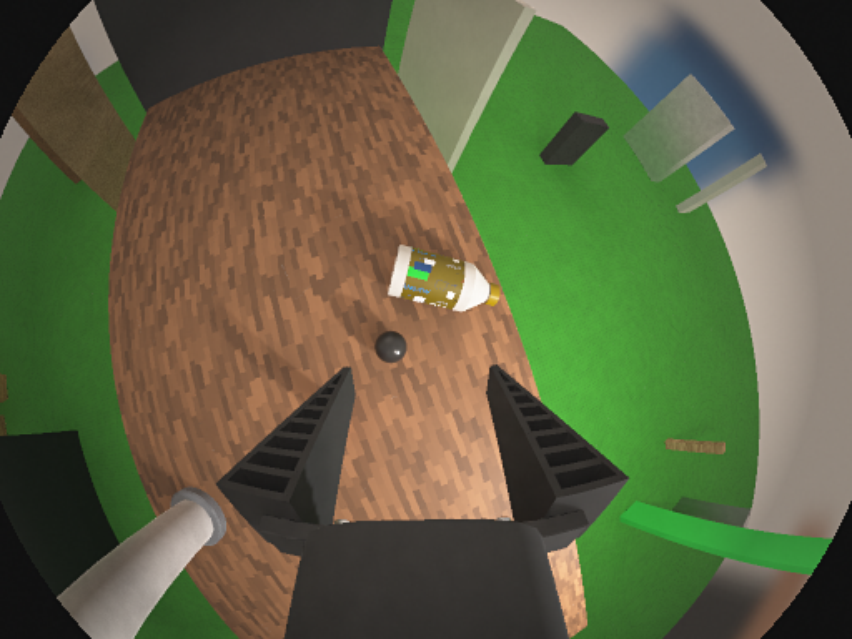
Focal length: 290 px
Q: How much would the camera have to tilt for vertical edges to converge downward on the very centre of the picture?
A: 17°
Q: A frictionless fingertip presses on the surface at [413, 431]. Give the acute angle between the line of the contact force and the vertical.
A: 0°
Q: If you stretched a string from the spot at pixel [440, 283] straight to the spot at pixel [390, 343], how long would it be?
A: 0.091 m
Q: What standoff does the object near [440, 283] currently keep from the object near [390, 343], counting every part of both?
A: 0.042 m
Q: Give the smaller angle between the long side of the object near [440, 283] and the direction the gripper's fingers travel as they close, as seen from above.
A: 11°
